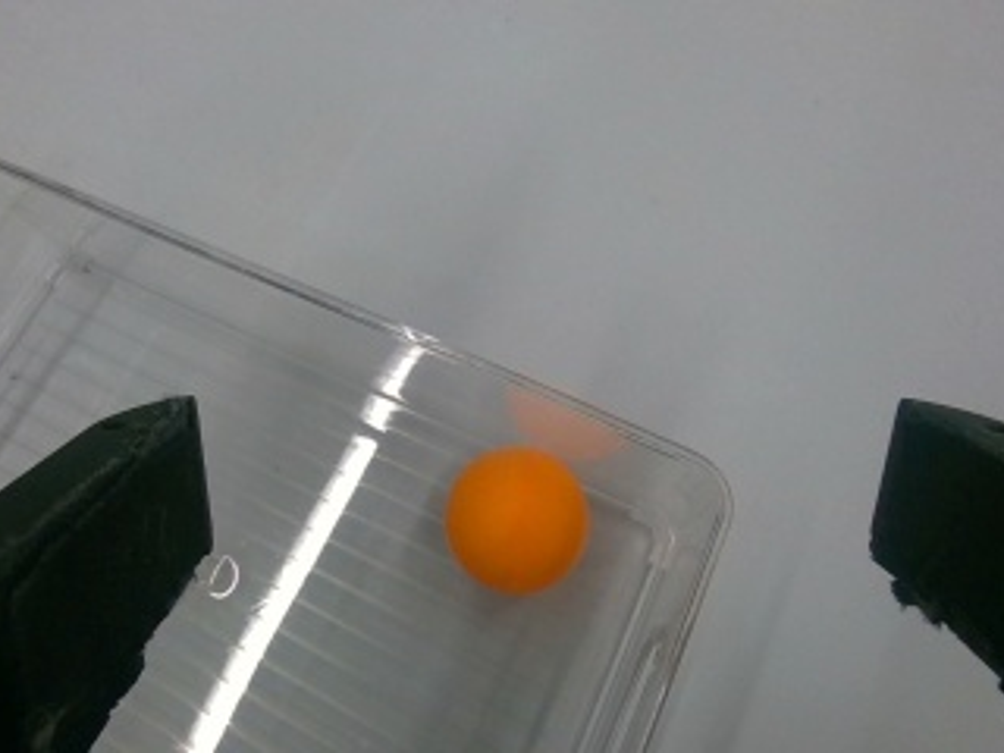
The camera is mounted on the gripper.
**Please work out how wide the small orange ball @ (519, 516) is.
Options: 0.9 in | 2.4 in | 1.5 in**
1.5 in

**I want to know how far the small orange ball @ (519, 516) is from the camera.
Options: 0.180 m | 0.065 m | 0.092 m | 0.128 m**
0.180 m

